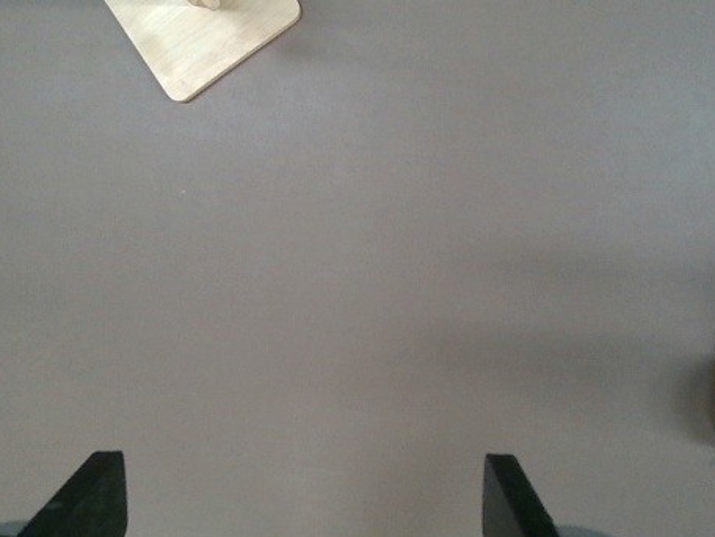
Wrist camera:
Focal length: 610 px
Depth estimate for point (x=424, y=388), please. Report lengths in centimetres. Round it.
Point (x=424, y=388) sits about 65 cm away.
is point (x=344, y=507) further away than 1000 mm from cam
no
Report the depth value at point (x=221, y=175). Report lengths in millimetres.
About 628 mm from the camera.
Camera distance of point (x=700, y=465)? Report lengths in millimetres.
Point (x=700, y=465) sits about 648 mm away.
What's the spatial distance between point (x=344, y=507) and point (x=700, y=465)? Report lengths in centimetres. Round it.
They're about 38 cm apart.
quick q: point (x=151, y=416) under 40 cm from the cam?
no
